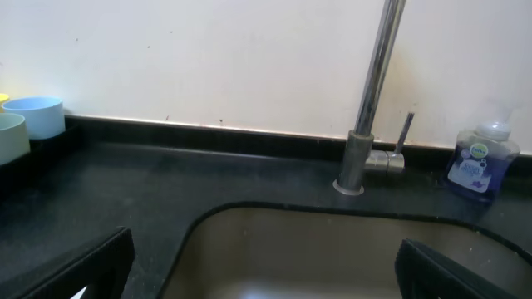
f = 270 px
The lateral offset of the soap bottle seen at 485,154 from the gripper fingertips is 0.322 m right.
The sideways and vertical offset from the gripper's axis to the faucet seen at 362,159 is 0.139 m right and 0.126 m down.
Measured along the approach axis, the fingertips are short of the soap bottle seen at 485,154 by 0.285 m.
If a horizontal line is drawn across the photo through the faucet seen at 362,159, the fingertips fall below it.
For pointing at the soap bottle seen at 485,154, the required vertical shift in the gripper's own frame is down.
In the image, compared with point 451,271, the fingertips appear higher.
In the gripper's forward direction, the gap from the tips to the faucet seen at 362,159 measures 0.278 m.
